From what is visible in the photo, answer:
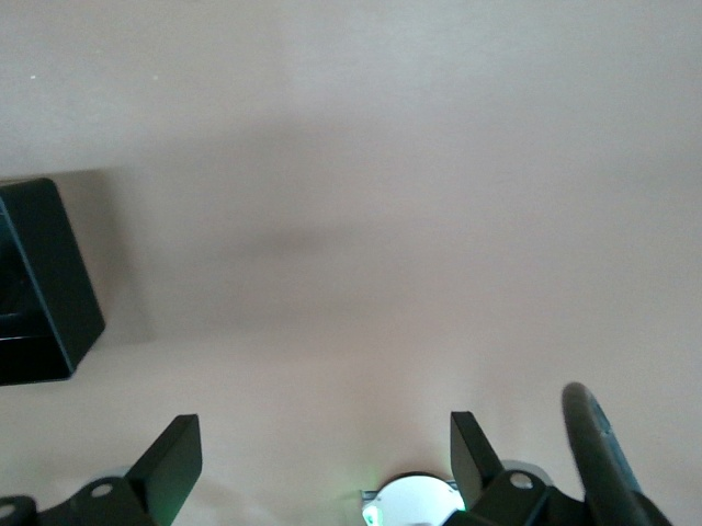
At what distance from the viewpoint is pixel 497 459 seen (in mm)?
116

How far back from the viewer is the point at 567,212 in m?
0.554

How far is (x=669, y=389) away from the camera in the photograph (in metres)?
0.669

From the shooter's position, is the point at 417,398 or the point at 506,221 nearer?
the point at 506,221

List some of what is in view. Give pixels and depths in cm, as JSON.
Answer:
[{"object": "box", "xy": [43, 285], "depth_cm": 47.2}]

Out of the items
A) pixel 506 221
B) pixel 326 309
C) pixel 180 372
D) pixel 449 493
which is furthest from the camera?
pixel 449 493

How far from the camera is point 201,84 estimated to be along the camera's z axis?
0.489 metres

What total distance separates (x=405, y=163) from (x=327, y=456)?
19.69 inches

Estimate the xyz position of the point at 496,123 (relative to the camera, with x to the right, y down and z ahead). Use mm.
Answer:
(172, -171, 510)

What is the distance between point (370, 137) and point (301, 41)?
5.18 inches

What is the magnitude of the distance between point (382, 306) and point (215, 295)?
0.235m

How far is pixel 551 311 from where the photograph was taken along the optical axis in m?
0.612

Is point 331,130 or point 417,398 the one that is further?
point 417,398

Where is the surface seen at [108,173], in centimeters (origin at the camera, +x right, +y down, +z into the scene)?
(-30.8, -11.4, 52.7)

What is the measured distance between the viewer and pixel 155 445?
12.6 centimetres

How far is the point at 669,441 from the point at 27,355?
3.287 ft

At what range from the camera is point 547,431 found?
2.294 ft

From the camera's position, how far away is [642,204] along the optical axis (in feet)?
1.808
